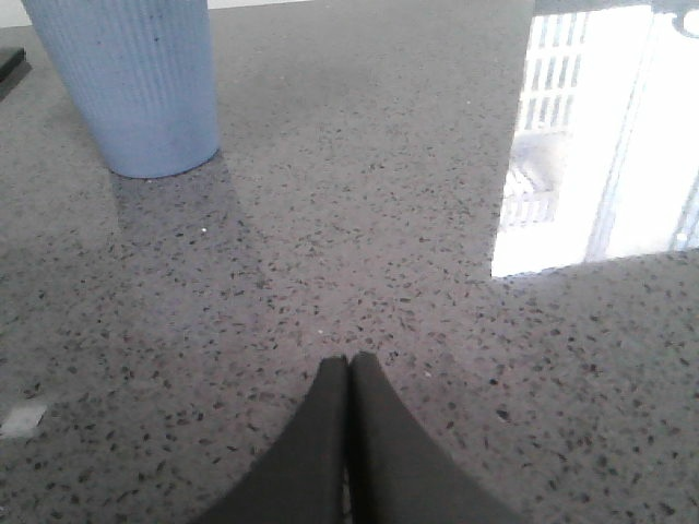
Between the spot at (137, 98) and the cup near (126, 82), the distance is 8mm.
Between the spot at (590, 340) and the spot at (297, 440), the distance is 120mm.
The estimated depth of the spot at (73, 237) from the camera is 222mm.
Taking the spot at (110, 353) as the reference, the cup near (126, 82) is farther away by 56mm.
